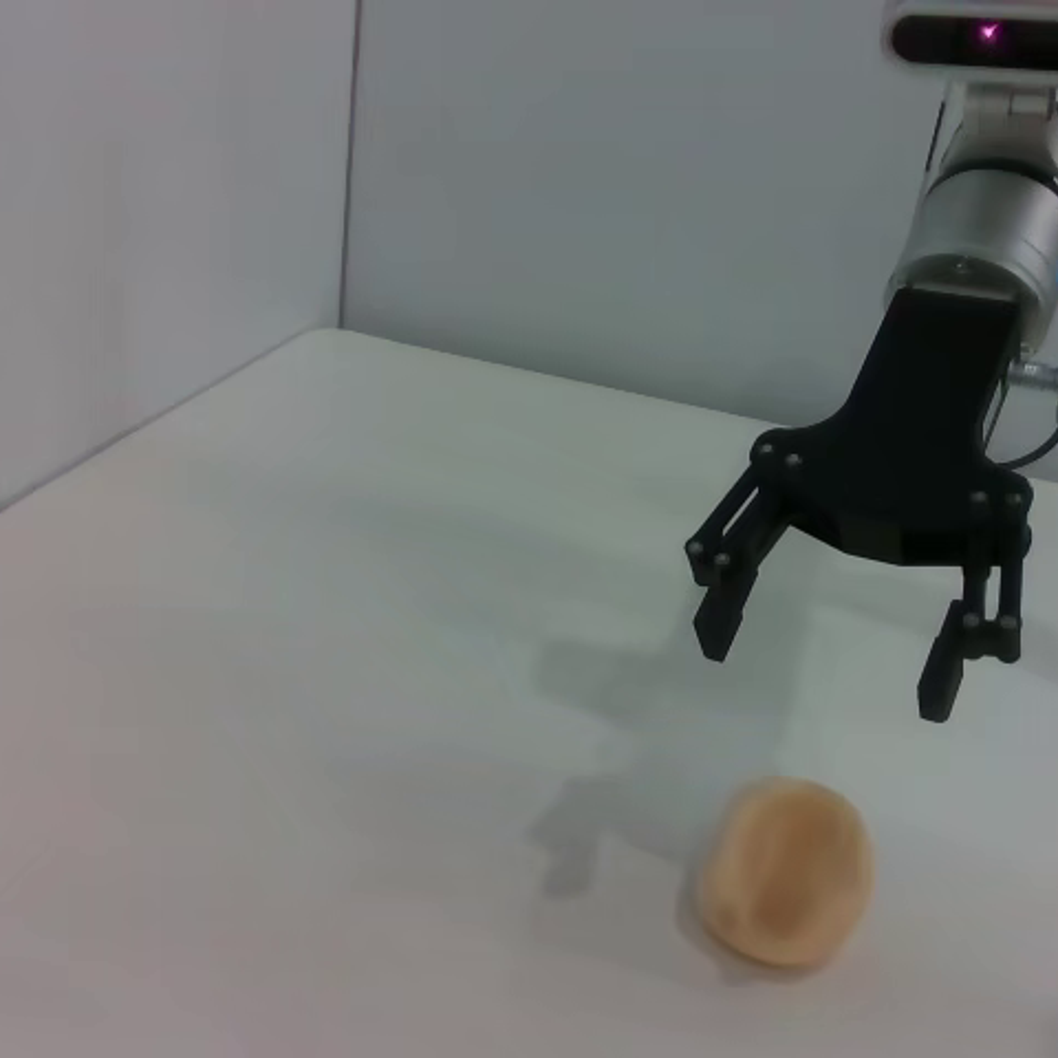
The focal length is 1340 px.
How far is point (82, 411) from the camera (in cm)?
68.6
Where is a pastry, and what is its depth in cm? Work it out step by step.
Position in the image: (785, 871)
Edges: (735, 953), (836, 792)
Apparent size = √((836 − 735)² + (953 − 792)²) = 190 px
Physical size ≈ 6.6 cm
Distance from the camera = focal length × physical size / apparent size = 1340 × 6.6 / 190 = 46.5 cm
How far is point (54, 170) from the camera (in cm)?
62.1
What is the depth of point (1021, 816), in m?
0.54
